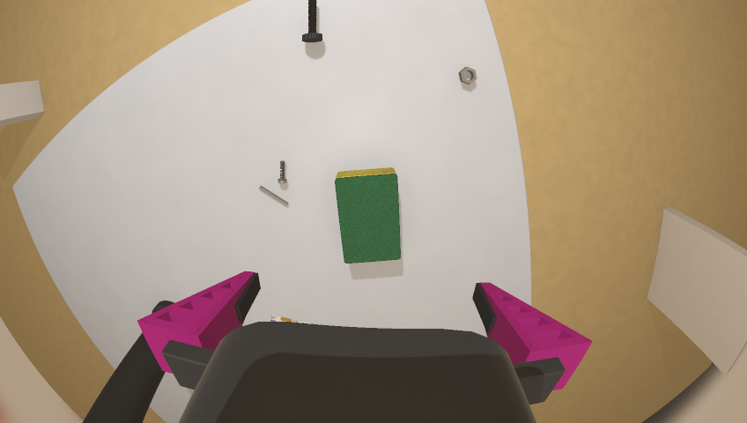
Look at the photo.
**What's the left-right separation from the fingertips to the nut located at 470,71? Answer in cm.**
right by 12.0cm

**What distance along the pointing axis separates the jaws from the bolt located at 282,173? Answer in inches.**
10.5in

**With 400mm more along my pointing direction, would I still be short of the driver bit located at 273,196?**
no

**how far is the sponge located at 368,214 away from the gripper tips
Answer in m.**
0.248m

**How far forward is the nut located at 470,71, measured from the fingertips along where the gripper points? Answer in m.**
0.281m

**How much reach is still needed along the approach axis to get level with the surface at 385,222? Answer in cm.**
23.9cm

